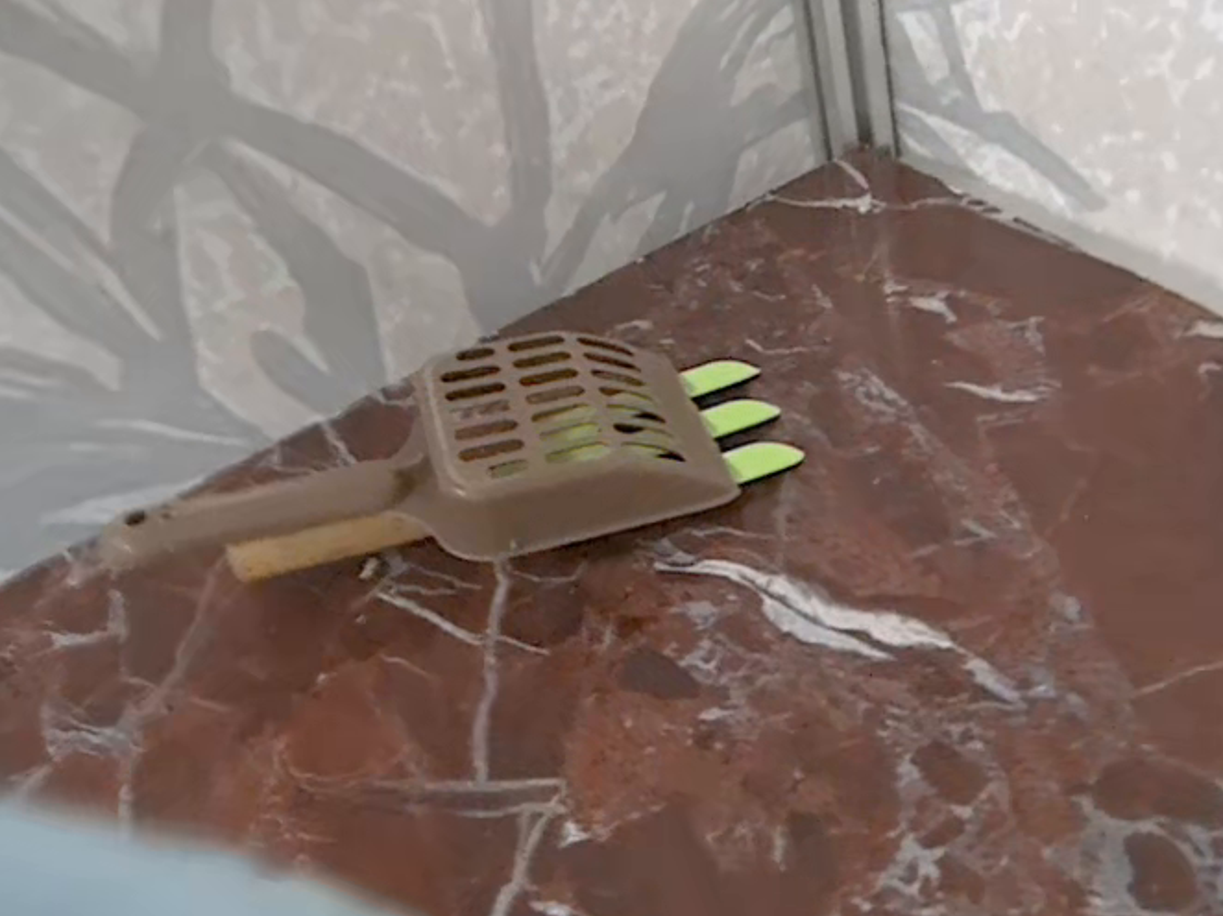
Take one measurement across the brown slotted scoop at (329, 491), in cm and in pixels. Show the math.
Actual size ~ 19.7 cm
Edges: (96, 549), (697, 401)
Size in the image = sqrt((697 - 96)**2 + (549 - 401)**2) = 619 px
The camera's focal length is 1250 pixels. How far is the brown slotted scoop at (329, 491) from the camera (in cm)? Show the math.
Depth = focal length * actual size / size in the image = 1250 * 19.7 / 619 = 39.8 cm
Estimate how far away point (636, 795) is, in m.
0.332
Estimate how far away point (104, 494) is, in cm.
51.6
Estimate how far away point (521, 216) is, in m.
0.572
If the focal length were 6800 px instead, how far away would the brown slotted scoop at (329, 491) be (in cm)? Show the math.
Depth = focal length * actual size / size in the image = 6800 * 19.7 / 619 = 216.4 cm
